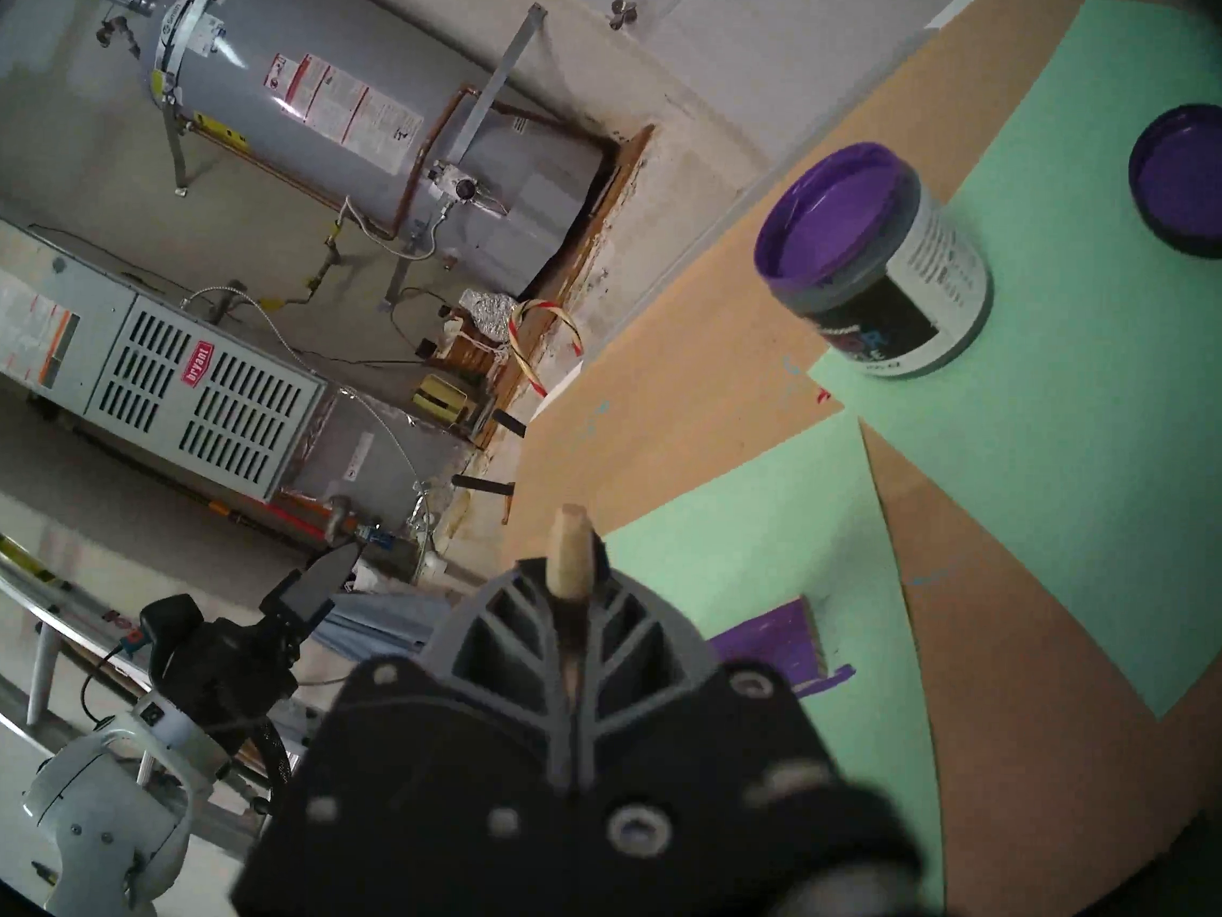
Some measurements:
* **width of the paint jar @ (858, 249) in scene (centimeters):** 6.2
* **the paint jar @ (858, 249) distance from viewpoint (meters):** 0.176
